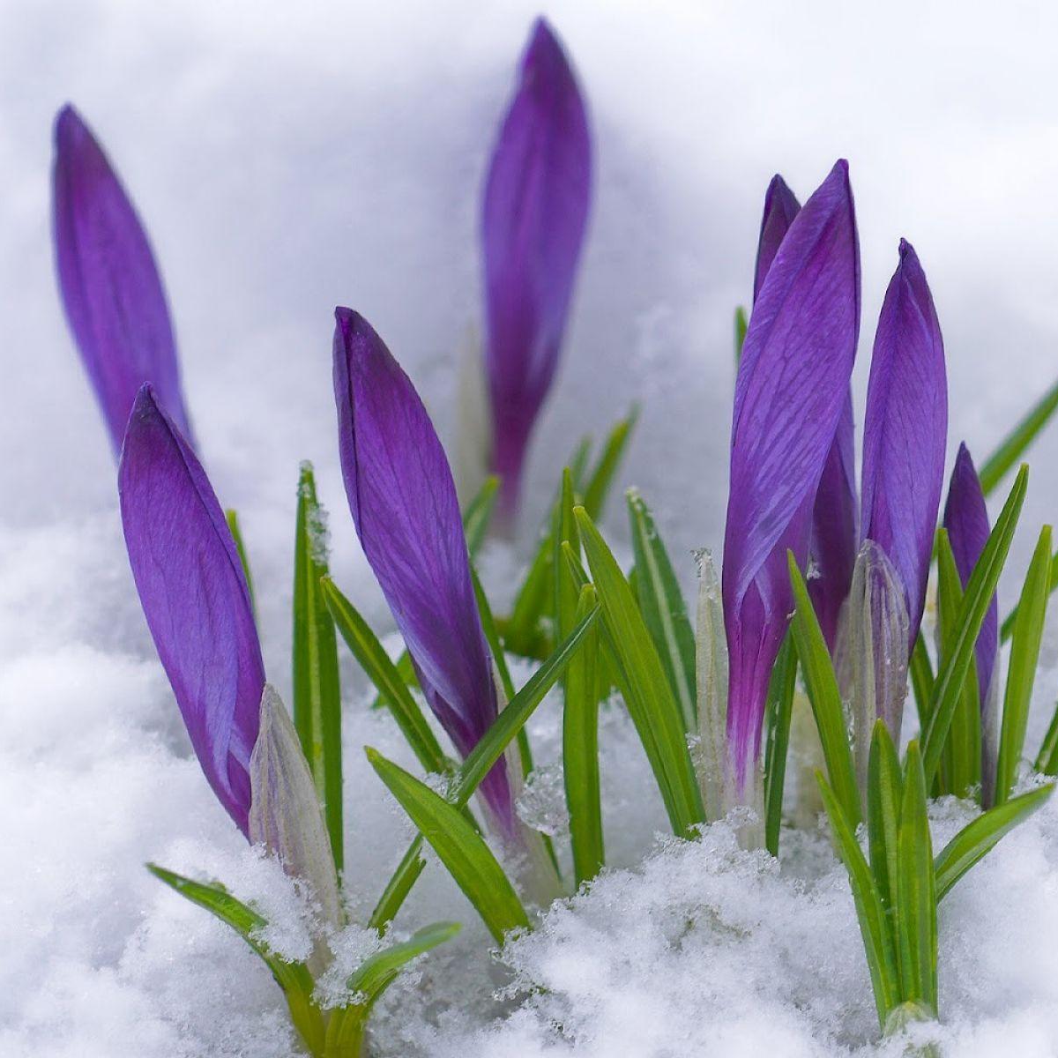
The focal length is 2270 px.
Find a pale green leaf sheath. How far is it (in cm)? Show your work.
Pixel: (291, 816)
Endpoints: (267, 684), (322, 969)
Size in the image = sqrt((322 - 267)^2 + (969 - 684)^2) = 290 px
Physical size: about 2.7 cm
Depth = focal length * physical size / size in the image = 2270 * 2.7 / 290 = 21.1 cm
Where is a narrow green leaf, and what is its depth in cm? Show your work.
Pixel: (315, 659)
Endpoints: (305, 463), (339, 872)
Size in the image = sqrt((339 - 305)^2 + (872 - 463)^2) = 410 px
Physical size: about 4.2 cm
Depth = focal length * physical size / size in the image = 2270 * 4.2 / 410 = 23.3 cm
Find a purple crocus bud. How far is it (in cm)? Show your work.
Pixel: (784, 435)
Endpoints: (738, 786), (839, 161)
Size in the image = sqrt((839 - 738)^2 + (786 - 161)^2) = 633 px
Physical size: about 5.6 cm
Depth = focal length * physical size / size in the image = 2270 * 5.6 / 633 = 20.1 cm
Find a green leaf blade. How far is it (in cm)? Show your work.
Pixel: (458, 848)
Endpoints: (369, 747), (520, 928)
Size in the image = sqrt((520 - 369)^2 + (928 - 747)^2) = 236 px
Physical size: about 2.2 cm
Depth = focal length * physical size / size in the image = 2270 * 2.2 / 236 = 21.2 cm
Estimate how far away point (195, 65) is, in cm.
32.6
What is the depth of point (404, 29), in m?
0.33
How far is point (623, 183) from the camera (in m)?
0.34
